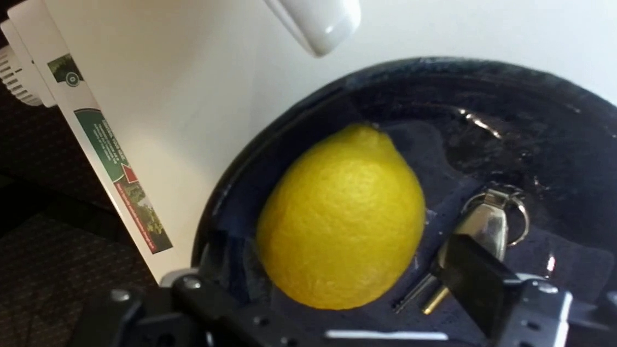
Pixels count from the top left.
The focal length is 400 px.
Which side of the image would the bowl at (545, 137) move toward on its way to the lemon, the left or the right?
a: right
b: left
b
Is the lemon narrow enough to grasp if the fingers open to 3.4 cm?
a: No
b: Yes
a
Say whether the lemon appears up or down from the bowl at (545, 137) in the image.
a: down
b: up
a
